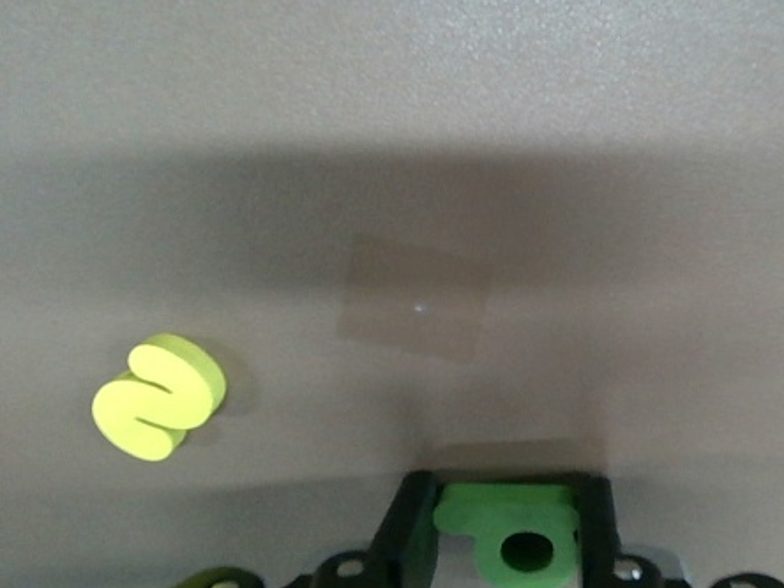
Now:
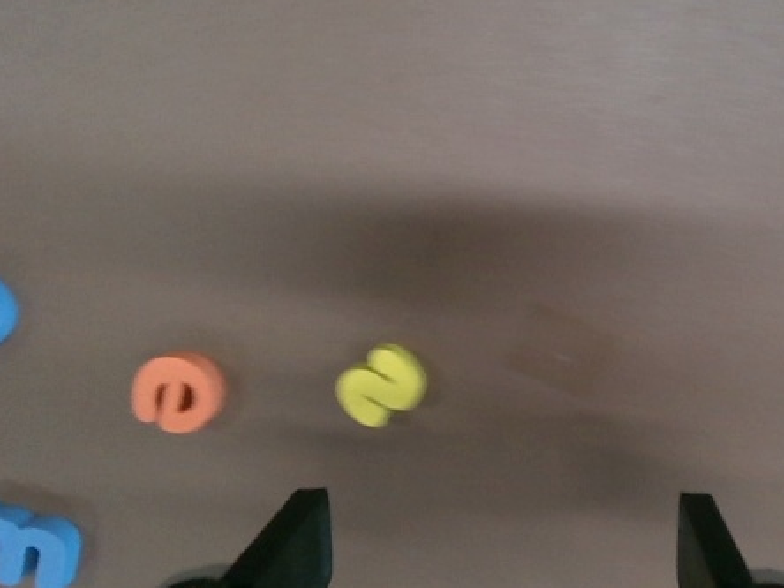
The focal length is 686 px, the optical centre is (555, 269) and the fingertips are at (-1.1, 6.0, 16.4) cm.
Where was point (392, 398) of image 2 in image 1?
[177, 414]
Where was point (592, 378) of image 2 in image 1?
[470, 330]
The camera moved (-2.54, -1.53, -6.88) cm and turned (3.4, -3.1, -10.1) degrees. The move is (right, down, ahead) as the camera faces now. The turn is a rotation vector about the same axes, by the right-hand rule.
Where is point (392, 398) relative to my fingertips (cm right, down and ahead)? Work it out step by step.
In image 1: (177, 414)
Lens distortion: small
With the camera's turn undone = (177, 414) rotated by (-3.4, 3.1, 10.1) degrees = (197, 387)
Parallax in x = 197 - 392 = -195 px
Pixels from centre = 197 - 555 = -358 px
Depth = (focal length × move right - pixels from centre × move ahead) / parallax = (686 × (-2.54) - (-358) × (-6.88)) / (-195) = (-1742.44 - 2463.04) / (-195) = -4205.48 / (-195) = 21.6 cm
Right of the camera = (x - centre x) × depth / focal length = (392 - 555) × 21.6 / 686 = -5.1 cm
Down from the camera = (y - centre y) × depth / focal length = (398 - 269) × 21.6 / 686 = 4.1 cm
From the fingertips = (right, down, depth) - fingertips = (-5.1, 4.1, 21.6) - (-1.1, 6.0, 16.4) = (-4.0, -1.9, 5.2) cm
Would the fingertips close on that exact spot? no
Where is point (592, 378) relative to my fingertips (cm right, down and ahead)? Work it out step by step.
In image 1: (470, 330)
Lens distortion: small
With the camera's turn undone = (470, 330) rotated by (-3.4, 3.1, 10.1) degrees = (494, 358)
Parallax in x = 494 - 592 = -98 px
Pixels from centre = 494 - 555 = -61 px
Depth = (focal length × move right - pixels from centre × move ahead) / parallax = (686 × (-2.54) - (-61) × (-6.88)) / (-98) = (-1742.44 - 419.68) / (-98) = -2162.12 / (-98) = 22.1 cm
Right of the camera = (x - centre x) × depth / focal length = (592 - 555) × 22.1 / 686 = 1.2 cm
Down from the camera = (y - centre y) × depth / focal length = (378 - 269) × 22.1 / 686 = 3.5 cm
From the fingertips = (right, down, depth) - fingertips = (1.2, 3.5, 22.1) - (-1.1, 6.0, 16.4) = (2.3, -2.5, 5.7) cm
Would the fingertips close on that exact spot? no
